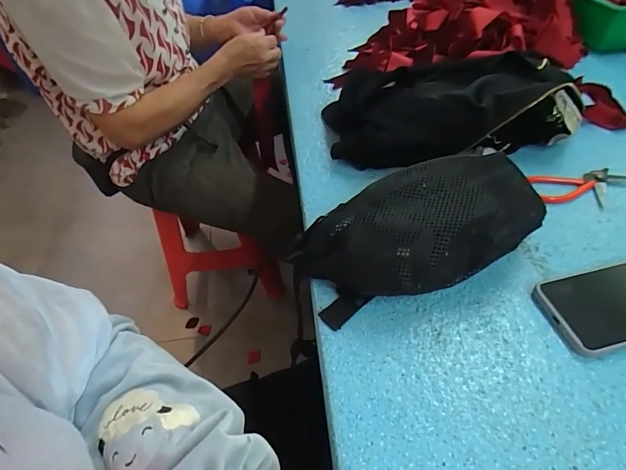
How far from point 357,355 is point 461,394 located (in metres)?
0.092

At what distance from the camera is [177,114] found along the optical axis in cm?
65.0

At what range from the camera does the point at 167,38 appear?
0.677 m

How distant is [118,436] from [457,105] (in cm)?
50.3

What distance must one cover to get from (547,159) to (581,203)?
0.293 feet

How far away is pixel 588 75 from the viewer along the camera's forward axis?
64.1 cm

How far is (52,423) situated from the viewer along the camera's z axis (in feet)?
0.744

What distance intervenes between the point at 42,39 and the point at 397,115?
1.657ft

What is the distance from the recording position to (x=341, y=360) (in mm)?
340

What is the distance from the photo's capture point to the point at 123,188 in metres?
0.798

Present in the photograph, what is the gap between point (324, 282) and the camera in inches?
15.53

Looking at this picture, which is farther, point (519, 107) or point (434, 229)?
point (519, 107)

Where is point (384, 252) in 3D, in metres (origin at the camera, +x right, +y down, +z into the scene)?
(0.064, 0.016, 0.337)

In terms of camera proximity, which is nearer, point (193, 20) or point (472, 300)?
point (472, 300)

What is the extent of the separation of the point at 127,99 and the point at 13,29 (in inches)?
6.78

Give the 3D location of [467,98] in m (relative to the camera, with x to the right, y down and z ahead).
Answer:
(0.201, -0.177, 0.488)

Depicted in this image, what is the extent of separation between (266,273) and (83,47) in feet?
2.289

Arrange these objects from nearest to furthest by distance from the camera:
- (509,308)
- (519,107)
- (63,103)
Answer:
(509,308)
(519,107)
(63,103)

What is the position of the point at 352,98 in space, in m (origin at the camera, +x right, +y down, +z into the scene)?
(0.061, -0.207, 0.569)

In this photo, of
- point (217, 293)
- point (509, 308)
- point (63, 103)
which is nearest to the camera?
point (509, 308)

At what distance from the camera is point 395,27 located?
723 millimetres

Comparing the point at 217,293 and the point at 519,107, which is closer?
the point at 519,107

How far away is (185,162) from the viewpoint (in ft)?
2.451
